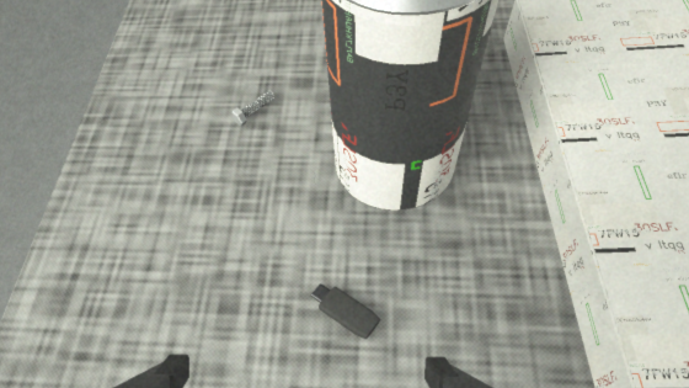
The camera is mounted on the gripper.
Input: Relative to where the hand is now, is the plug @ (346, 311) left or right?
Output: right
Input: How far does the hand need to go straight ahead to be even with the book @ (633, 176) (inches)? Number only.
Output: 3.3
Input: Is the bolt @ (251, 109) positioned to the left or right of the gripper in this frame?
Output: left
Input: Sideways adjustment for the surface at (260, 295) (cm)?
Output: 2.5 left
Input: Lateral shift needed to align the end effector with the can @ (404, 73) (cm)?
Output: 3.5 right
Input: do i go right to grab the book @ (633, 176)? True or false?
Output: True
